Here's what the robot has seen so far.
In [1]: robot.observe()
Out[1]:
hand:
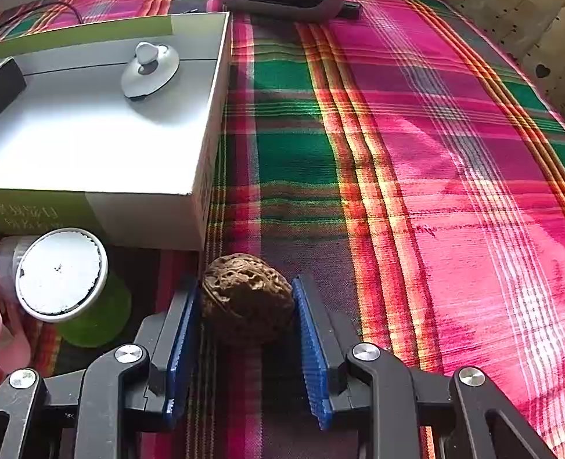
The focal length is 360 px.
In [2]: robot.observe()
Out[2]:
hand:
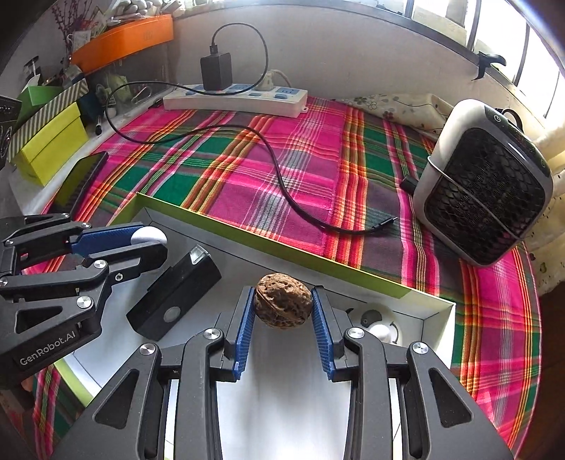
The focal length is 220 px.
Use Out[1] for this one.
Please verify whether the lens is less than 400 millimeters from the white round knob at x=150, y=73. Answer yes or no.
yes
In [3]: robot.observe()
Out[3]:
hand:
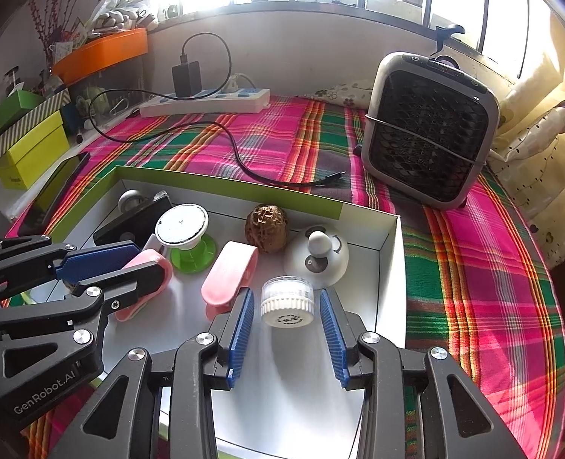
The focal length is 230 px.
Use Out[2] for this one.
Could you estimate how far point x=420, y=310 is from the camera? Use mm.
117 millimeters
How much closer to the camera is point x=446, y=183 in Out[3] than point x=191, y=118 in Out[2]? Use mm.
119 millimeters
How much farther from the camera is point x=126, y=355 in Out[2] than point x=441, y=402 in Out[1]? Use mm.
34 millimeters
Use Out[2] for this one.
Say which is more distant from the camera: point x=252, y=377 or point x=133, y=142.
point x=133, y=142
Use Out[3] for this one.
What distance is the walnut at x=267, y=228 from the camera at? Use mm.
135 millimeters
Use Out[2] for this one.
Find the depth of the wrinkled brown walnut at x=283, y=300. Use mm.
101 millimeters
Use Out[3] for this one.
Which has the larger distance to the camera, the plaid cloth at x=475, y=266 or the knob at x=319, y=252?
the plaid cloth
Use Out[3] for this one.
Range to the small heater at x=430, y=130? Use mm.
149 millimeters
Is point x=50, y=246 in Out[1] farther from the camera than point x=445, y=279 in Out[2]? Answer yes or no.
no
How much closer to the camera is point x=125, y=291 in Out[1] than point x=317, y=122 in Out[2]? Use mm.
160 millimeters
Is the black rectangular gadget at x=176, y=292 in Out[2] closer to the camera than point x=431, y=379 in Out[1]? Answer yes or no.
no
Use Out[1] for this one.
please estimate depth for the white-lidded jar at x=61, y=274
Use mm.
94 millimeters
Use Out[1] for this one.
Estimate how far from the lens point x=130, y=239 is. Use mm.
127 millimeters
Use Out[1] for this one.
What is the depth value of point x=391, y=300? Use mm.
132 millimeters
